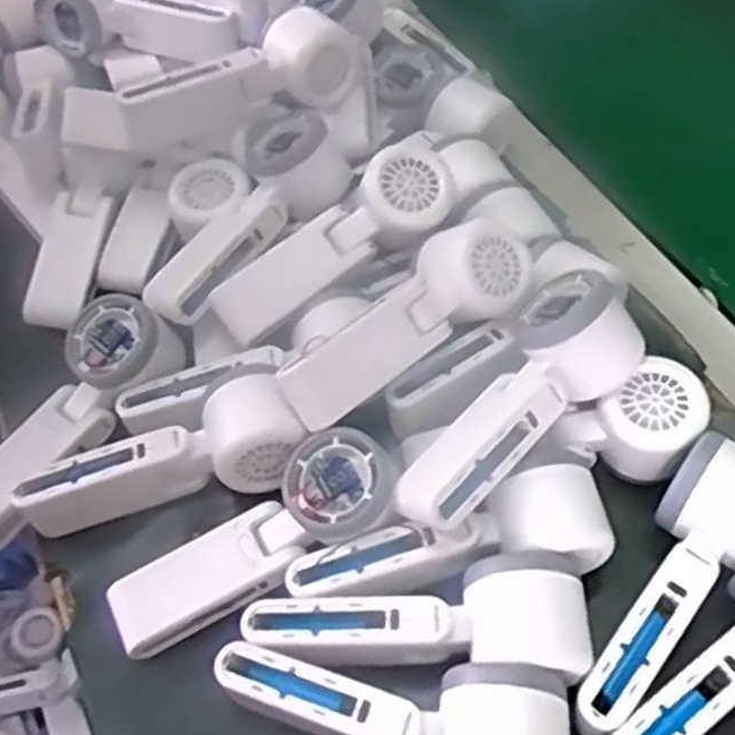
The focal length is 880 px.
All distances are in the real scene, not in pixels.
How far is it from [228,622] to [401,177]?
274 mm

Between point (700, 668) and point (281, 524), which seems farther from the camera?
point (281, 524)

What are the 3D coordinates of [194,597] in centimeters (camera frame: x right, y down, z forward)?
(-8.9, 11.8, 45.5)

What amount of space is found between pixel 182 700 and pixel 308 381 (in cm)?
17.8

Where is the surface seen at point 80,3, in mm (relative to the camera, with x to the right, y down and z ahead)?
(-206, -261, 614)

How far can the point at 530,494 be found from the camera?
0.455 m

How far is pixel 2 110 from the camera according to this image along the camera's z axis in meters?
0.600

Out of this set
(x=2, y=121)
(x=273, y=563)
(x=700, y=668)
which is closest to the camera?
(x=700, y=668)

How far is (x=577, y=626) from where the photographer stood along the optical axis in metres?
0.426

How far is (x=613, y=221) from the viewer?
612 millimetres

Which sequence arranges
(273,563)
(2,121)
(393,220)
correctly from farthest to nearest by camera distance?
(2,121), (393,220), (273,563)

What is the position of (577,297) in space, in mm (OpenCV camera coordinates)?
(112, -38, 471)

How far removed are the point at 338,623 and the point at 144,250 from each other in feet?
0.956

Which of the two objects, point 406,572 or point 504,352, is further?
point 504,352

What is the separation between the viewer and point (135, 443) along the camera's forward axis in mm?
482

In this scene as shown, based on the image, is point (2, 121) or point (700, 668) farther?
point (2, 121)

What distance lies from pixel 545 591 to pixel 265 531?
0.148 meters

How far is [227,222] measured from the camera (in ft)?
1.800

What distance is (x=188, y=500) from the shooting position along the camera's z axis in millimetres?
501

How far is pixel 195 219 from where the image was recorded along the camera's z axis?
568 mm

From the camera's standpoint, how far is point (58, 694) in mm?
898

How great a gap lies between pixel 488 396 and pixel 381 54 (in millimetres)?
297

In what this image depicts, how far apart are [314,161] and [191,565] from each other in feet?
0.854
